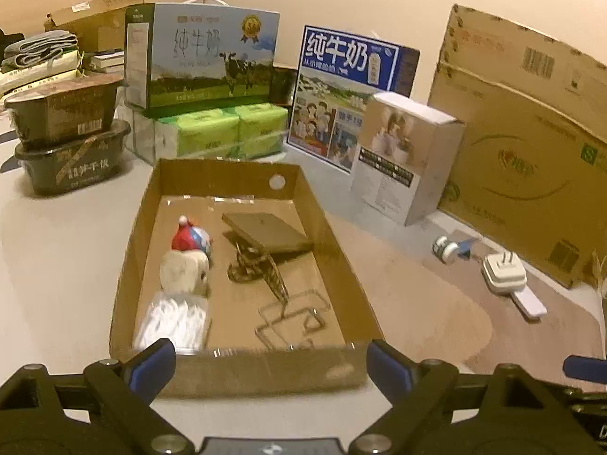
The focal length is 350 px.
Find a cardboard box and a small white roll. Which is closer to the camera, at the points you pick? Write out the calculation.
Cardboard box: pixel (534, 181), depth ≈ 45.4 cm
Small white roll: pixel (183, 271), depth ≈ 33.1 cm
Comparison: 33.1 < 45.4
Closer: small white roll
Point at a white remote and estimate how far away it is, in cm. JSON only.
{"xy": [531, 307], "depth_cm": 38.9}
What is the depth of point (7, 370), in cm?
24.3
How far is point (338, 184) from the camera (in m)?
0.620
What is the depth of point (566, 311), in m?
0.415
